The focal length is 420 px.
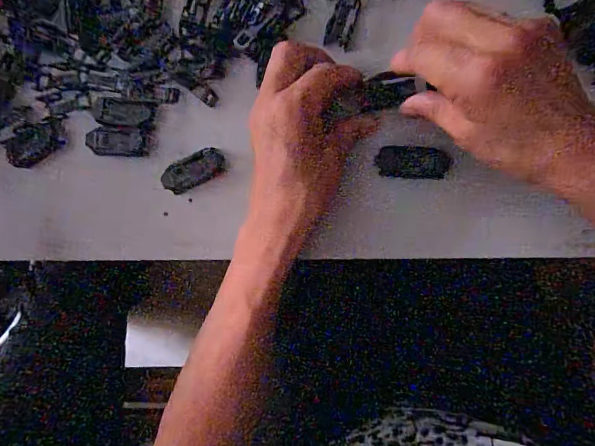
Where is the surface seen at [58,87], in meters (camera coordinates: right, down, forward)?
(-0.198, -0.112, 0.342)

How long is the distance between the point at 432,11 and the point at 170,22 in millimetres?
196

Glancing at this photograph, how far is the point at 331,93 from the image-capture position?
0.28m

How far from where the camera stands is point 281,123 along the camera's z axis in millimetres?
261

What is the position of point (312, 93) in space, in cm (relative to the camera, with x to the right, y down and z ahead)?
(0.9, -8.1, 26.4)

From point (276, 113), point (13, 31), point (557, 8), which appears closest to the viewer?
point (276, 113)

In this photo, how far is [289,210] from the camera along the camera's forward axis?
10.60 inches

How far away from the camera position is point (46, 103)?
0.34 metres

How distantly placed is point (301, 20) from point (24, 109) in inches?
9.36

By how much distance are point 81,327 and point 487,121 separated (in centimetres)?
54.2

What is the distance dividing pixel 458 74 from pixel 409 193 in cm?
10.6

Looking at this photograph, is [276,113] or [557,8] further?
[557,8]

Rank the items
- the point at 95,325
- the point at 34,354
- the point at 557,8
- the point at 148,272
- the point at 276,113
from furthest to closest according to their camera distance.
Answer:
the point at 148,272 → the point at 95,325 → the point at 34,354 → the point at 557,8 → the point at 276,113

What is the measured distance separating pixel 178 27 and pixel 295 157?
15.4cm

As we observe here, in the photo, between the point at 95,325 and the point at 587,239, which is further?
the point at 95,325

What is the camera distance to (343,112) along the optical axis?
0.29 metres

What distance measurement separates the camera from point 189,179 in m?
0.32

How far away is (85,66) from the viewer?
340 millimetres

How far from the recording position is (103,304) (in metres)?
0.58

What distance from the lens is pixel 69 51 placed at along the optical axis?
34.1 cm

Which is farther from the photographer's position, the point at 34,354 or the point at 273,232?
the point at 34,354

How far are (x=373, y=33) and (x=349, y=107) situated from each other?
70 mm

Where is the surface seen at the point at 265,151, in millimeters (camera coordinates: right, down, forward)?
(-21, -46, 273)
